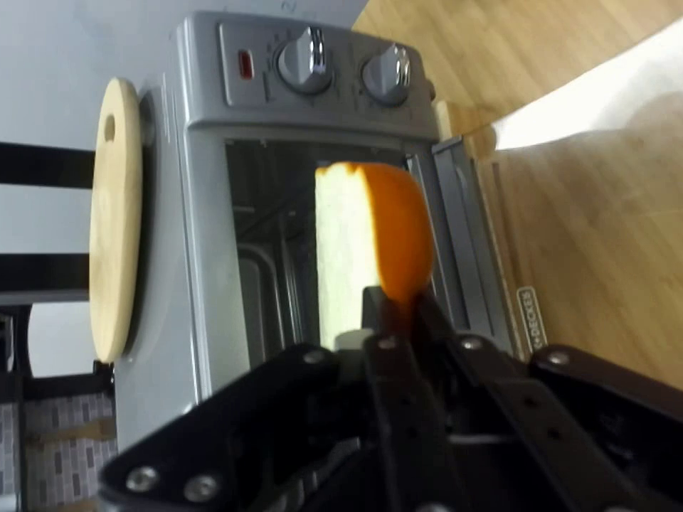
how far away is the surface at <85, 451> from the camera in this shot
Report lengths in inches.
38.4 in
checking depth order, the surface at <228, 431> or the surface at <77, 230> nearer the camera?
the surface at <228, 431>
Which object, the surface at <205, 157> or the surface at <620, 48>, has more distance to the camera?
the surface at <620, 48>
Need the closer of the surface at <458, 415> and the surface at <450, 221> to the camera.
the surface at <458, 415>
how far between the surface at <77, 230> and the surface at <450, 221>
Report lengths in inches.
40.4 in
Distance, the surface at <85, 451> to the surface at <228, 431> in inches?
41.7 in
